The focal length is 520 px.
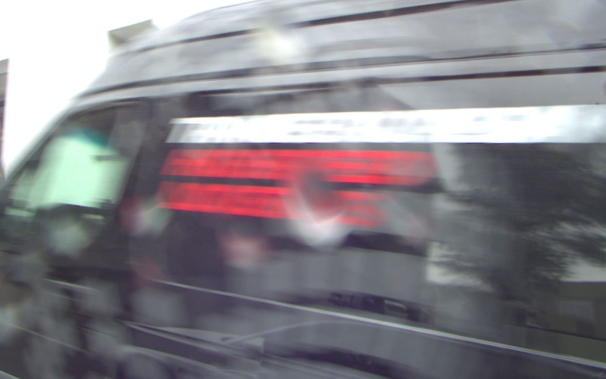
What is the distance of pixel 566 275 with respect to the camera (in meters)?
1.47

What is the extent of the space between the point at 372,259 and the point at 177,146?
3.31 feet

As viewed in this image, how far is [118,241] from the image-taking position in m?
2.20

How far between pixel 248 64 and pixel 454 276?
1133 mm

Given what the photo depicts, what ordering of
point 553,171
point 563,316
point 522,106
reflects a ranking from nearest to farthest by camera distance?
point 563,316
point 553,171
point 522,106

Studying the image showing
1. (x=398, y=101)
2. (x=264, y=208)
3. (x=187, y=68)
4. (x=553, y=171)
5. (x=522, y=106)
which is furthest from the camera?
(x=187, y=68)

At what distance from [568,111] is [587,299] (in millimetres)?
476

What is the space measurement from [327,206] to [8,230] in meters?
1.91

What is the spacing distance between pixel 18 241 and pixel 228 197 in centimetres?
130

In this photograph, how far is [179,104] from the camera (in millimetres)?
2244

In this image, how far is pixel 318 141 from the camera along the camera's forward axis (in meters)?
1.89

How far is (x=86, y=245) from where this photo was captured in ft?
7.65

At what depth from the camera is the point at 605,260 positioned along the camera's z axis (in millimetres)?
1320

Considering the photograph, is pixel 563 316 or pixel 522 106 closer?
pixel 563 316

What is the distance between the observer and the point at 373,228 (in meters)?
1.60

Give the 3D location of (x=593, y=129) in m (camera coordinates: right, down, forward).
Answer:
(0.77, -0.15, 1.47)

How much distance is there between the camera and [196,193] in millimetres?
2073

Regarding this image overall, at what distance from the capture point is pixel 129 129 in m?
2.37

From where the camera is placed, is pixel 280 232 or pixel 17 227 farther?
pixel 17 227

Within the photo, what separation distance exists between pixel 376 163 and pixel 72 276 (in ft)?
4.80

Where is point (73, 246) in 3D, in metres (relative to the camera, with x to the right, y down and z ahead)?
(-1.08, 0.26, 2.38)

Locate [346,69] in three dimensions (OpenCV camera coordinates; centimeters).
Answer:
(15, -41, 193)
